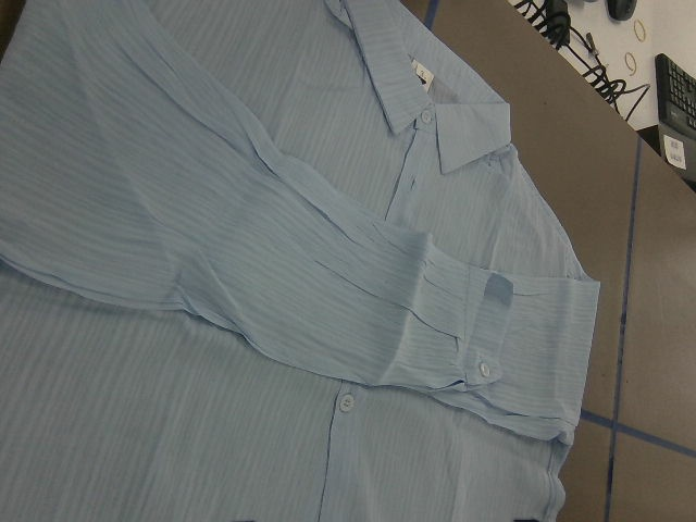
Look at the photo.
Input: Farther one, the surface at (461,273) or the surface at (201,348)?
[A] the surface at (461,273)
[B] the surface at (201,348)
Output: A
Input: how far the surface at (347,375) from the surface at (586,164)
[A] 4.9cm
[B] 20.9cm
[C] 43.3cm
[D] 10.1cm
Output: C
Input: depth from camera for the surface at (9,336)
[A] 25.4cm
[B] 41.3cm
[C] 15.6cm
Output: A
